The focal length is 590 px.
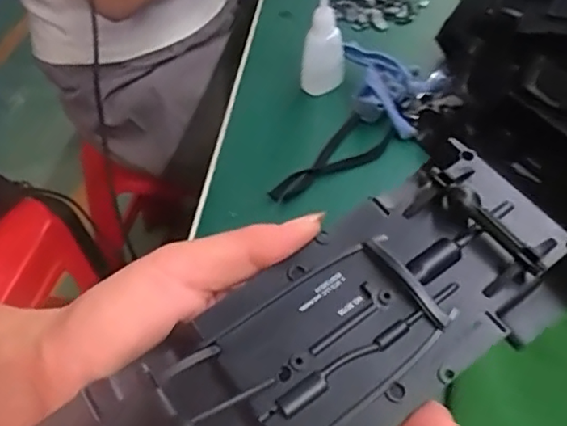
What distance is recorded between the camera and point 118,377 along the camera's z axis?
0.211m

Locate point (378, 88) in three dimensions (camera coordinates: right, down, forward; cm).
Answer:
(6.8, -9.0, 42.7)

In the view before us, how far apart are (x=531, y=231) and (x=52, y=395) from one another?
188 mm

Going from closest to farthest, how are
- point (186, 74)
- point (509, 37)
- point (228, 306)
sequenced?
1. point (228, 306)
2. point (509, 37)
3. point (186, 74)

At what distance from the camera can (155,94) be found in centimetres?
77.2

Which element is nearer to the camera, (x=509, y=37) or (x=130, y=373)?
(x=130, y=373)

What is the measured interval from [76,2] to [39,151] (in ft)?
3.628

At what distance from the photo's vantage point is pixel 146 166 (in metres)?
0.807

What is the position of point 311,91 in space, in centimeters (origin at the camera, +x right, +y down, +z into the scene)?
(2.2, -9.6, 46.5)

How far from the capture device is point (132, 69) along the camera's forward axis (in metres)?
0.788

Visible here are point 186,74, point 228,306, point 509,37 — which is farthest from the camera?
point 186,74

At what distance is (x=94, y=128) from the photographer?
0.807 m

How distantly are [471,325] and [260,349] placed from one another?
0.072 m

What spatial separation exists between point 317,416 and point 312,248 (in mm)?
59

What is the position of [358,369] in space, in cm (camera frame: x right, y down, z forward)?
(2.4, 5.1, 19.6)

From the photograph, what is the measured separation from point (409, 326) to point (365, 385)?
0.026m

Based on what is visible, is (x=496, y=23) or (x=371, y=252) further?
(x=496, y=23)

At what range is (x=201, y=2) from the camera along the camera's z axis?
30.32 inches

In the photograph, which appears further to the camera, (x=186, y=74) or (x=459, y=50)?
(x=186, y=74)

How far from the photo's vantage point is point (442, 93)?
1.367ft

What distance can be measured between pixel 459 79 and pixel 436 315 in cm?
25.3

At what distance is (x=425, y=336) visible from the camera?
0.203 metres

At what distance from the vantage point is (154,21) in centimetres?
74.7
